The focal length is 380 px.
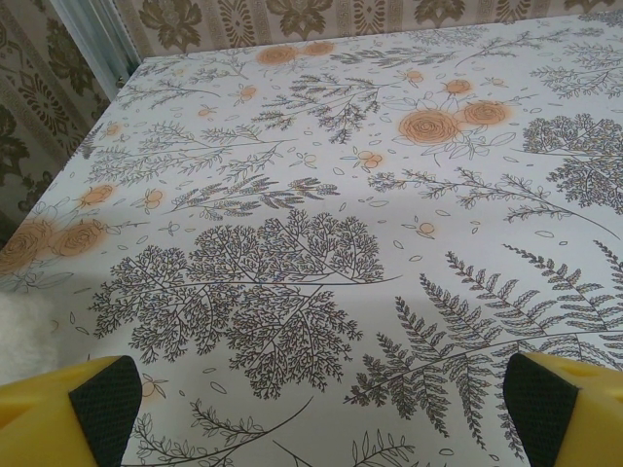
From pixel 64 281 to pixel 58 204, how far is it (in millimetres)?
75

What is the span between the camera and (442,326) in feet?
0.56

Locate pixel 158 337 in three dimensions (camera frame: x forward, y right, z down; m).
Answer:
(0.186, -0.077, 0.051)

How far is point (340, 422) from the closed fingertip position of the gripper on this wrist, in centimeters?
7.1

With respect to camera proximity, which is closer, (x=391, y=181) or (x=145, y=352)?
(x=145, y=352)

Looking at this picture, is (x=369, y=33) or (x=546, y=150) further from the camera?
(x=369, y=33)

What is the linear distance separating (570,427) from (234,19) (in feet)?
1.48

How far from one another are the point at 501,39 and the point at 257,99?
22.0 cm

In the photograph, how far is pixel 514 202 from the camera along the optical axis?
21.1 centimetres

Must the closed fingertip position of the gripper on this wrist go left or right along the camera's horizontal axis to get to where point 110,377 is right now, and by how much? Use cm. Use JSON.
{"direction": "left", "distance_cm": 4.7}

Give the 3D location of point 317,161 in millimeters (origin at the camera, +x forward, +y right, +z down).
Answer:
(255, 2, -48)

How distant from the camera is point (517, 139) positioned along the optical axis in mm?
243

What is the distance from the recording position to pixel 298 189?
0.24 m

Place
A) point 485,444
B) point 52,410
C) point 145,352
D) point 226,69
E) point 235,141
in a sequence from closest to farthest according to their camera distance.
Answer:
point 52,410 < point 485,444 < point 145,352 < point 235,141 < point 226,69

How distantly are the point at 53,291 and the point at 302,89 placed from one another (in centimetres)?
23.2

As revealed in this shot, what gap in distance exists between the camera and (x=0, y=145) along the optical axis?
311 millimetres

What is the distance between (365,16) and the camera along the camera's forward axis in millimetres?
393

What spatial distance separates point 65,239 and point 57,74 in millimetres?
228

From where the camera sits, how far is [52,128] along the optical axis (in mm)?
362

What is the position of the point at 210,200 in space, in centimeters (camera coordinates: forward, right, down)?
(24.4, -6.7, -2.1)

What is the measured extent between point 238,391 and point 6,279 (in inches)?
6.60

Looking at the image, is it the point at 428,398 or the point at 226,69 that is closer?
the point at 428,398

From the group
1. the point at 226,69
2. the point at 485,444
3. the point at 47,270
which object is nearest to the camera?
the point at 485,444

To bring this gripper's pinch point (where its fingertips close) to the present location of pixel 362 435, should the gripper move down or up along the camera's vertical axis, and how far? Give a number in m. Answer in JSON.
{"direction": "down", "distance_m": 0.044}

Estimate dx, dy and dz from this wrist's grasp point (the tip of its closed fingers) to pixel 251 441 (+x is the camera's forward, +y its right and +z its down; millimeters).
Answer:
(57, -27, 49)

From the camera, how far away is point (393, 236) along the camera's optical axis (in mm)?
206

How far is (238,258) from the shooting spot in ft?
0.69
